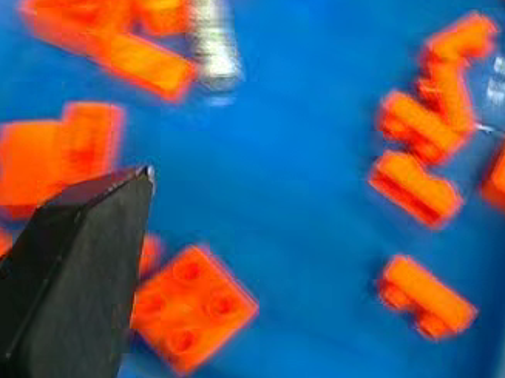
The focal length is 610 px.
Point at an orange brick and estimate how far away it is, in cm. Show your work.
Location: (406, 287)
Endpoints: (384, 271), (462, 331)
Size in the image = sqrt((462 - 384)^2 + (331 - 271)^2) = 98 px
Physical size ≈ 3.1 cm
Depth = focal length * physical size / size in the image = 610 * 3.1 / 98 = 19.3 cm
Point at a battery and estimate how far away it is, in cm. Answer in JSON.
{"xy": [210, 25], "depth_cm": 23.4}
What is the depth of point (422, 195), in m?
0.21
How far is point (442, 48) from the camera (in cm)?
24.1
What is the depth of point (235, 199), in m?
0.22
